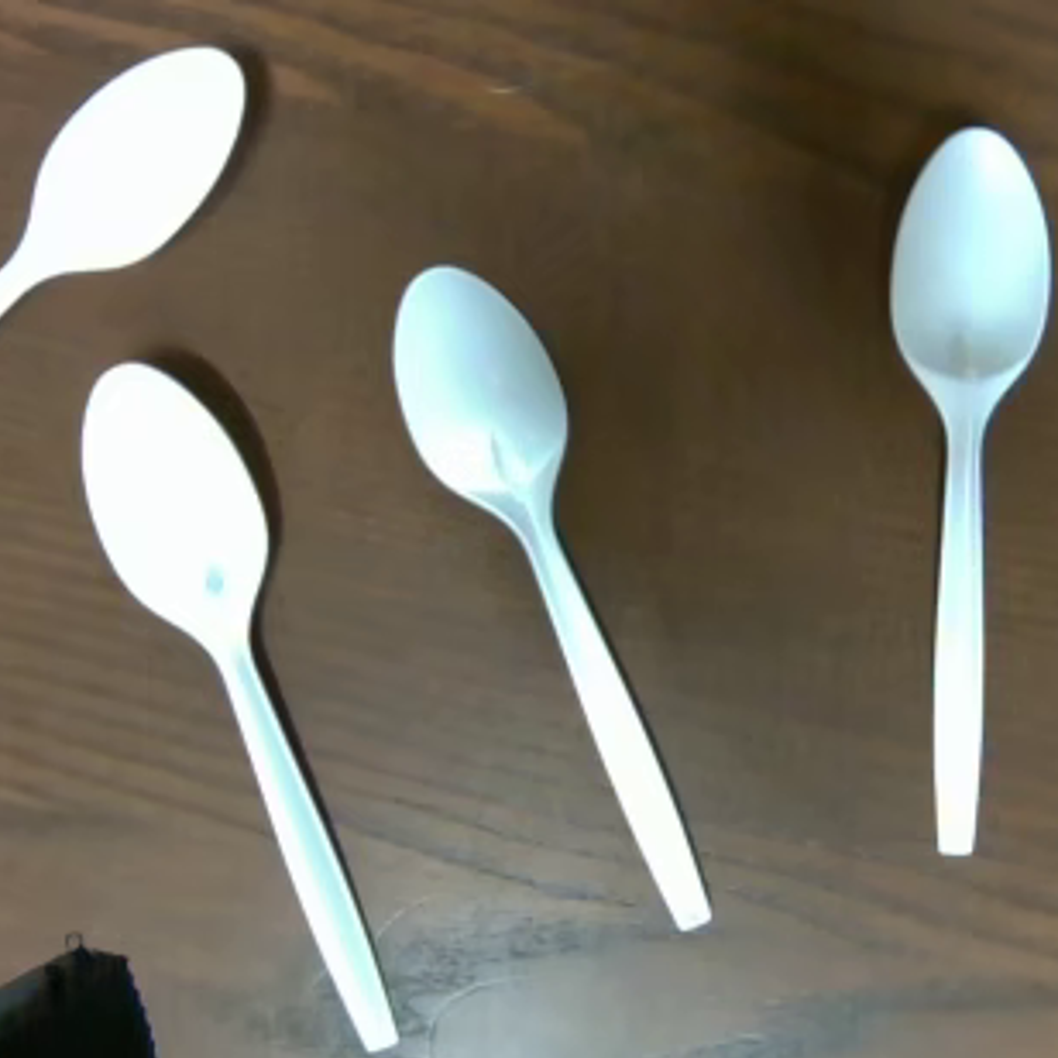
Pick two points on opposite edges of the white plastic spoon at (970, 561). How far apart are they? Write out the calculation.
Actual span ≈ 16.9 cm
Edge pixels: (970, 128), (970, 850)
Span in the image = 850 - 128 = 722 px
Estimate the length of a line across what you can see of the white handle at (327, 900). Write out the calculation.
Actual span ≈ 10.0 cm
Edge pixels: (228, 653), (385, 1045)
Span in the image = √((385 - 228)² + (1045 - 653)²) = 422 px
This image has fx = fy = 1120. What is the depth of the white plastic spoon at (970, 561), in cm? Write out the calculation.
Depth = focal length · actual span / span in the image = 1120 · 16.9 / 722 = 26.2 cm
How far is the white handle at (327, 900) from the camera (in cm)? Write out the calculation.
Depth = focal length · actual span / span in the image = 1120 · 10.0 / 422 = 26.5 cm
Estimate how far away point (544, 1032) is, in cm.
26.4
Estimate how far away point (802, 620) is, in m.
0.268
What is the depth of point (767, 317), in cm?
27.1
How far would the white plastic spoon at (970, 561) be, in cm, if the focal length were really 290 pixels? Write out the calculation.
Depth = focal length · actual span / span in the image = 290 · 16.9 / 722 = 6.8 cm
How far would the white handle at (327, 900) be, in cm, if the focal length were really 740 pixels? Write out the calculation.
Depth = focal length · actual span / span in the image = 740 · 10.0 / 422 = 17.5 cm
